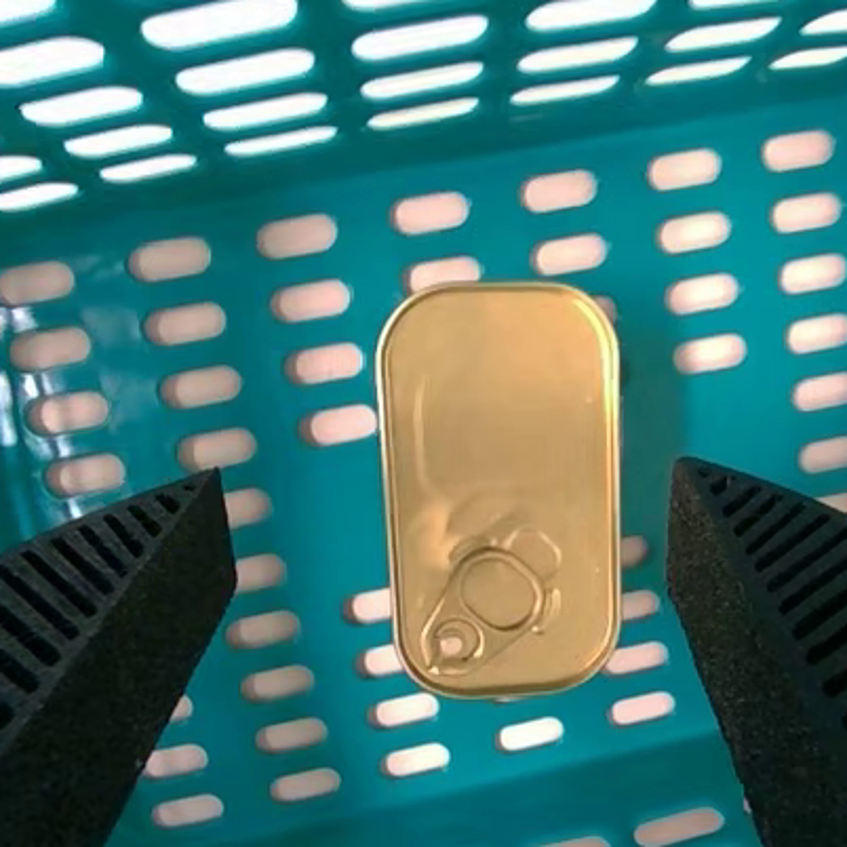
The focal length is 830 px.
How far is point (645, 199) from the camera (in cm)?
23.8
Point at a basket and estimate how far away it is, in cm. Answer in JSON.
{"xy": [763, 428], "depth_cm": 25.6}
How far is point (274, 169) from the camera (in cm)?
21.0
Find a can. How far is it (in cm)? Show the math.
Position in the image: (500, 460)
Edge pixels: (499, 283), (499, 698)
Apparent span = 698 - 283 = 415 px
True span: about 10.2 cm
Distance = focal length * true span / apparent span = 830 * 10.2 / 415 = 20.4 cm
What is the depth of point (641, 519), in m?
0.26
